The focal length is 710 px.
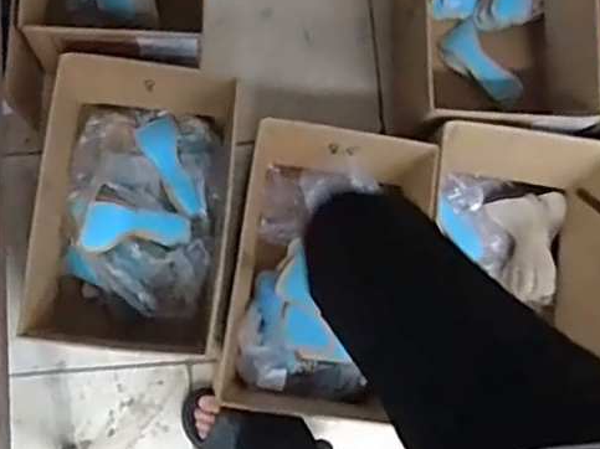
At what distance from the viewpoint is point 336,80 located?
4.641 feet

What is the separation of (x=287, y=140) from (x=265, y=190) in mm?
112

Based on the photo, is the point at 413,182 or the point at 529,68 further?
the point at 529,68

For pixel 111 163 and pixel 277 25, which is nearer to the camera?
pixel 111 163

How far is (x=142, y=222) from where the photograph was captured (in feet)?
4.07

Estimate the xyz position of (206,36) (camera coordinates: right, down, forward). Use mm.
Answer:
(-187, -376, 1404)

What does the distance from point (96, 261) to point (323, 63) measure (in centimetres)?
59.0

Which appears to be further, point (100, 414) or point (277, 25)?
point (277, 25)

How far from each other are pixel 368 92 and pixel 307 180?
10.31 inches

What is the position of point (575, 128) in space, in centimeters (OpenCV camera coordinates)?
(45.2, -16.0, 121.7)

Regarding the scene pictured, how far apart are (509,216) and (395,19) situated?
1.488 ft

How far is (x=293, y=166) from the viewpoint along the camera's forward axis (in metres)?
1.26

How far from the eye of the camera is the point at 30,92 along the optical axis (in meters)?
1.31

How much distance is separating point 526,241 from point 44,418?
0.92 meters

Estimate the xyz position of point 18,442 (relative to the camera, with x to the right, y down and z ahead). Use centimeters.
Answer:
(-49.3, 38.0, 122.2)

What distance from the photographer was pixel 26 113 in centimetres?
131.4

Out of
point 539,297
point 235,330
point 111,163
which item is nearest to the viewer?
point 235,330

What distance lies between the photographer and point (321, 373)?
4.020 ft

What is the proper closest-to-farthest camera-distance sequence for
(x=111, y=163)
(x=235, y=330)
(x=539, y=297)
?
(x=235, y=330) → (x=111, y=163) → (x=539, y=297)

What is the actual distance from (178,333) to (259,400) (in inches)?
8.65

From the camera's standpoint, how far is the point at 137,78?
118.9cm

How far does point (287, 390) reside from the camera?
1204 millimetres

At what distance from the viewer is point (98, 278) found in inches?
47.80
